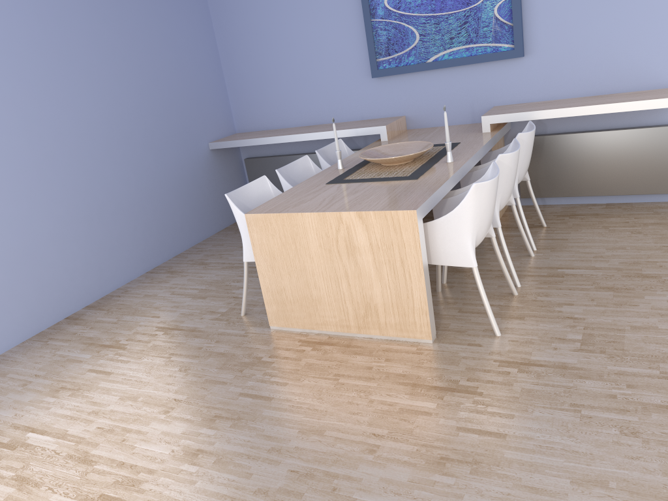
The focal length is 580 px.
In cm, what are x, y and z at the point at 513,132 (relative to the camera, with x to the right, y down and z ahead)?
(145, -96, 467)

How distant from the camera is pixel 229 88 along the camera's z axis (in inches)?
225

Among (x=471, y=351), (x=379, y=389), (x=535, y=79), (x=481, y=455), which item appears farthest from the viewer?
(x=535, y=79)

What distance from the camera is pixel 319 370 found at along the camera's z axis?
9.51 feet

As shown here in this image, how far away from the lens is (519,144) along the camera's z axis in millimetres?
3458

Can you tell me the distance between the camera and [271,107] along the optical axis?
18.3ft

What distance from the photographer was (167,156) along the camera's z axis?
5.03 meters

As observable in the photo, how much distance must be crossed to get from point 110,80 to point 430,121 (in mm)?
2608

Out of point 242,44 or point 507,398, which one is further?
point 242,44

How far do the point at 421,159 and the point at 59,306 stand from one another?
2729 millimetres

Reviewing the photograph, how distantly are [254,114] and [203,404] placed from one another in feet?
11.8

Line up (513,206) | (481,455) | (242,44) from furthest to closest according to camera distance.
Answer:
1. (242,44)
2. (513,206)
3. (481,455)

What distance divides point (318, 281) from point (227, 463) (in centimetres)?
112

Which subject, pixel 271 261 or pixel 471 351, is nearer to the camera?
pixel 471 351

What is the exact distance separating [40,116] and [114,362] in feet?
6.02

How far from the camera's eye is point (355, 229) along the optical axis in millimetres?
2920

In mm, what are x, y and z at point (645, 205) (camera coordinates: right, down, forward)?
(2347, -337, 4358)

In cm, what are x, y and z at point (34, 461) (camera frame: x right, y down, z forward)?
(-133, 94, 257)

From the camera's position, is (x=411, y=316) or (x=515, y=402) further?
(x=411, y=316)

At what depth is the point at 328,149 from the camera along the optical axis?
4.63 m

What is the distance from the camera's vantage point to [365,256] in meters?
2.95

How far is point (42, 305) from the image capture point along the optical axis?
3992mm

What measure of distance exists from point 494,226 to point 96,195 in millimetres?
2927
